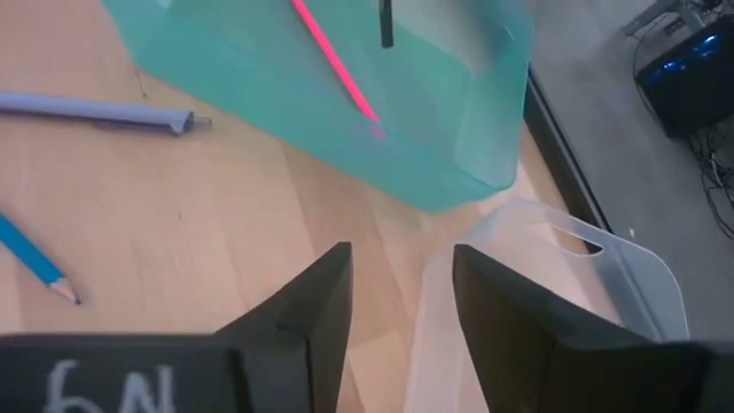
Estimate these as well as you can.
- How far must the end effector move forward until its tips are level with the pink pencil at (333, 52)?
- 22.1 centimetres or so.
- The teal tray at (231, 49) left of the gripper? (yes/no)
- Yes
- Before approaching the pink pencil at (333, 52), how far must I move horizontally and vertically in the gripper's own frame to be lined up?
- You'd move 3.8 centimetres left and 6.5 centimetres up.
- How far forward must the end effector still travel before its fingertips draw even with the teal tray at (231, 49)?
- That'd be 10.8 centimetres.
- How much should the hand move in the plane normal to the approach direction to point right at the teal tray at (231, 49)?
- It's 8.0 centimetres left and 6.3 centimetres up in the gripper's frame.
